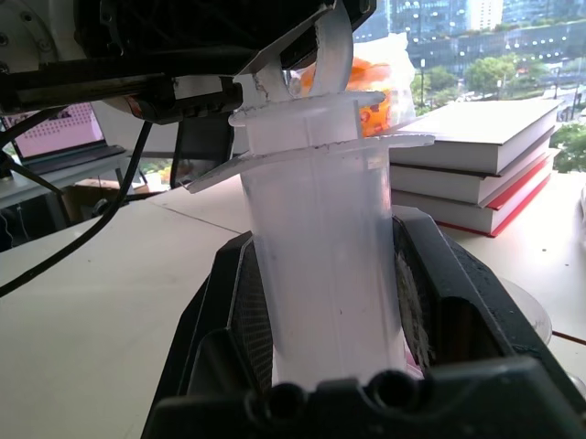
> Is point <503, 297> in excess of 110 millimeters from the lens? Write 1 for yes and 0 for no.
0
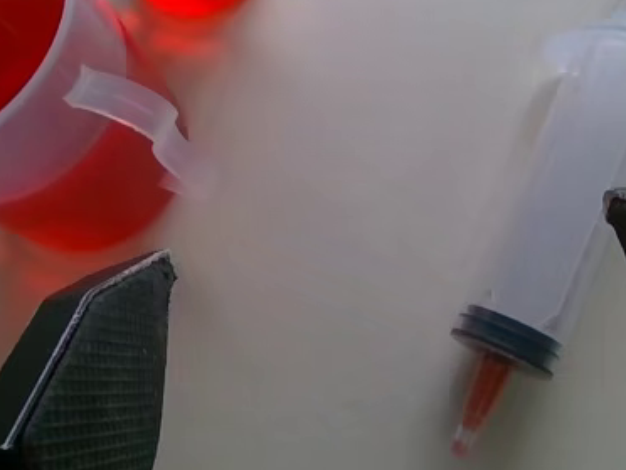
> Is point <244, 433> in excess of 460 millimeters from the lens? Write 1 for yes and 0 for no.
0
